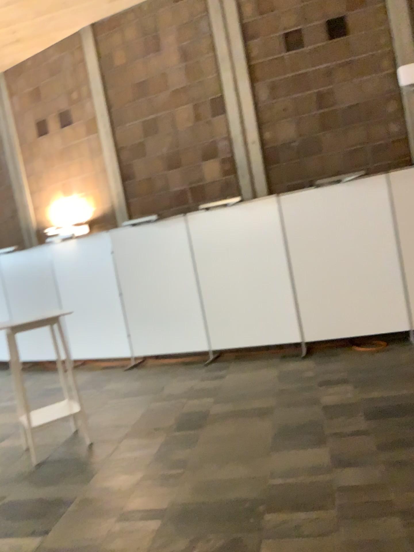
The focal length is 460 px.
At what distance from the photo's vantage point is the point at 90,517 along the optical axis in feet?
9.43

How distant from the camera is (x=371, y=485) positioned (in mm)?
2680

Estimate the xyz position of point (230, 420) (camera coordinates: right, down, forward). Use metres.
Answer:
(0.21, 1.29, 3.97)

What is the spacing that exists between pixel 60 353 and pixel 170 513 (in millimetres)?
1777

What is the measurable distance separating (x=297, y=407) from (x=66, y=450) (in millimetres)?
2011

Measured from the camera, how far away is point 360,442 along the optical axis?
10.4 feet

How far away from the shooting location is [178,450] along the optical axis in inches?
141

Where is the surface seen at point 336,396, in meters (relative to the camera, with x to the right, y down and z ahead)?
(1.14, 1.11, 4.06)

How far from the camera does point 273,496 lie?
2.75 meters

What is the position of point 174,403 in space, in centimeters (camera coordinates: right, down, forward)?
(-31, 133, 464)

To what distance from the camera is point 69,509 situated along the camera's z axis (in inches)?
119

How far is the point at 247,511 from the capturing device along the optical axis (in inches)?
105

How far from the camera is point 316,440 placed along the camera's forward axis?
3.32 meters

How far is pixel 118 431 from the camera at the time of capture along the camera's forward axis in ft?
13.6
